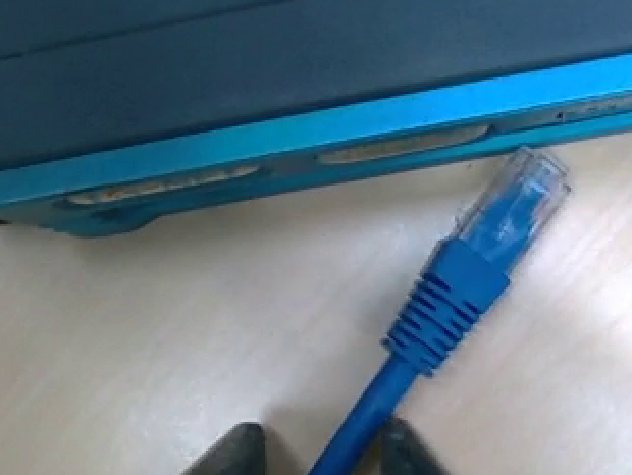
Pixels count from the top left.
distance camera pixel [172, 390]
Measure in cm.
15.4 centimetres
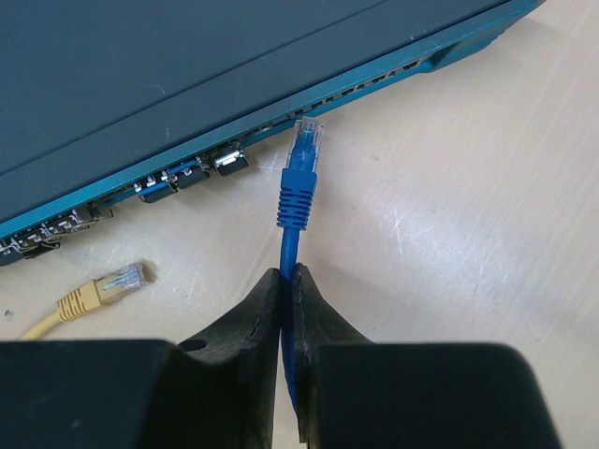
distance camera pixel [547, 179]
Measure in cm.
17.1 centimetres
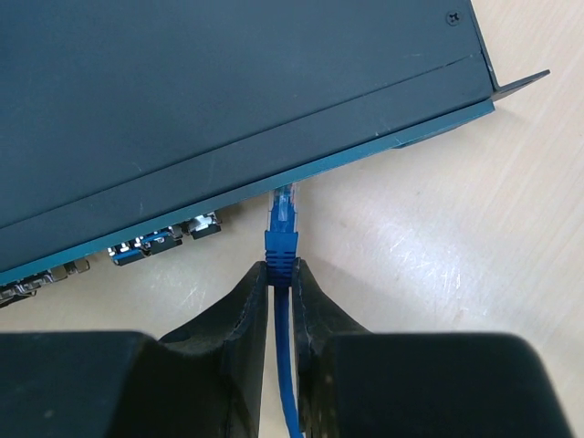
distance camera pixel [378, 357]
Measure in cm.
3.3 centimetres
